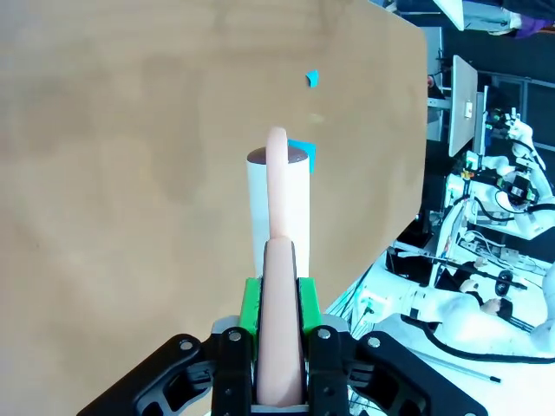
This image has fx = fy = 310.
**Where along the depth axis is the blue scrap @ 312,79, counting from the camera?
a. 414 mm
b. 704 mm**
a.

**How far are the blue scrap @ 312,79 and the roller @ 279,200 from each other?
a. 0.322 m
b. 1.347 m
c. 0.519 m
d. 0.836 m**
a.

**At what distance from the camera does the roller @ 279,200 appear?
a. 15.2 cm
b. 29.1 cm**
a.

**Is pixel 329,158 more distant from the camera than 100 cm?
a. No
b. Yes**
a.

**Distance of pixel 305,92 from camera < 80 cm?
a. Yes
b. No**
a.

